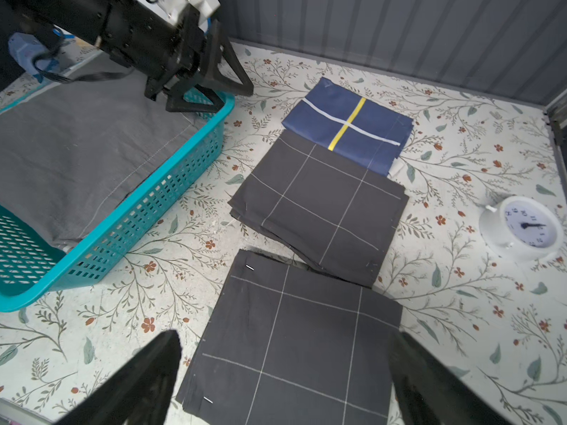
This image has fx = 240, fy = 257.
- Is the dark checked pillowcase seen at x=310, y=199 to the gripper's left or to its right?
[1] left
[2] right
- 2
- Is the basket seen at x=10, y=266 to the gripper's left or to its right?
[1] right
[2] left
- 2
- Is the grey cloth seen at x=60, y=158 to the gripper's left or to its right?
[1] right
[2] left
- 2
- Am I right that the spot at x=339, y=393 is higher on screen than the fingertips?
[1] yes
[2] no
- 2
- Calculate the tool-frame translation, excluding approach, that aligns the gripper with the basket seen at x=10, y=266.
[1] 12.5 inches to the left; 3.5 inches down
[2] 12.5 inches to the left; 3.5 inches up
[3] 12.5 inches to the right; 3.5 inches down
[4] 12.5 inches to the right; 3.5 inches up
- 1
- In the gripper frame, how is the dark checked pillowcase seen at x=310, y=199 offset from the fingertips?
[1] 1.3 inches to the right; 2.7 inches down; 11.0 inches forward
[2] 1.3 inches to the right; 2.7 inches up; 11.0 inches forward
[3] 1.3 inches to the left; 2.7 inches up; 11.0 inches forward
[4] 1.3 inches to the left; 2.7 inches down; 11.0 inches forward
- 1
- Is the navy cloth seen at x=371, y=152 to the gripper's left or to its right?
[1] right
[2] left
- 1
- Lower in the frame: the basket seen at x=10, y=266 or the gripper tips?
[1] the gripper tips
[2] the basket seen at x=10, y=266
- 1
